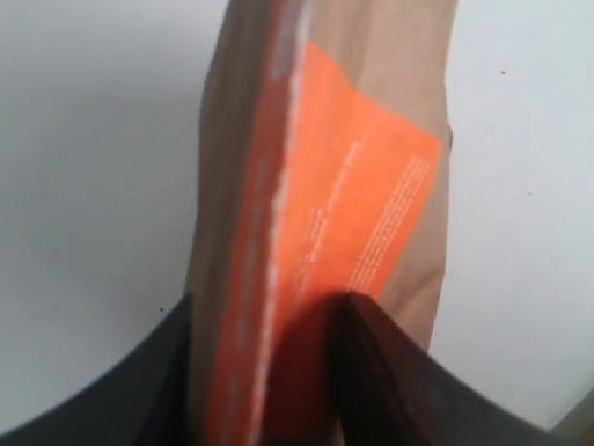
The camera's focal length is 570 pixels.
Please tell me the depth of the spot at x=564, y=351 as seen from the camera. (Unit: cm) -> 20.9 cm
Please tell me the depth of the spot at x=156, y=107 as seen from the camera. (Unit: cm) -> 22.9 cm
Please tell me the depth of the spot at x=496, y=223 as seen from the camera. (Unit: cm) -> 21.3 cm
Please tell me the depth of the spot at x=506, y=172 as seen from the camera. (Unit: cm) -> 21.3 cm
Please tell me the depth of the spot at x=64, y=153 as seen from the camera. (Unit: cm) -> 23.3 cm
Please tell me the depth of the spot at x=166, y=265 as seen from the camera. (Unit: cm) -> 22.7 cm
